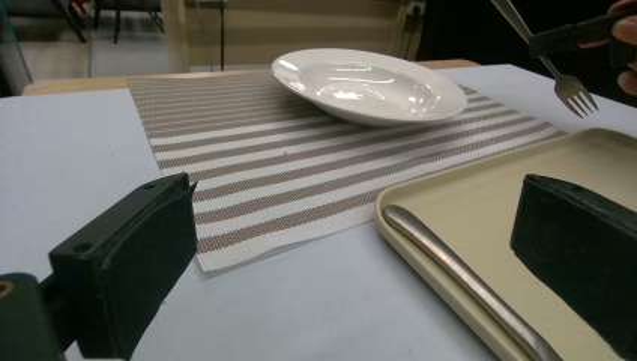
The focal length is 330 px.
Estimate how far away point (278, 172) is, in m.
0.252
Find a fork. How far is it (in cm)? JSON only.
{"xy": [567, 86], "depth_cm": 36.0}
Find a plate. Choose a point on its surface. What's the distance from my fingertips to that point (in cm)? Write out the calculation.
Where the fingertips would meet: at (347, 186), depth ≈ 11.2 cm
Plate: at (368, 84), depth ≈ 41.9 cm
Forward = object depth - fingertip depth = 41.9 - 11.2 = 30.7 cm
Right of the fingertips ≈ 5.5 cm
Down from the fingertips ≈ -12.5 cm
Total distance = sqrt(forward^2 + right^2 + down^2) = sqrt(30.7^2 + 5.5^2 + (-12.5)^2) = 33.6 cm
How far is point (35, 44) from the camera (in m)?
2.422
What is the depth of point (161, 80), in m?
0.377
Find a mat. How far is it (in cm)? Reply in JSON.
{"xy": [301, 172], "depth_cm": 25.6}
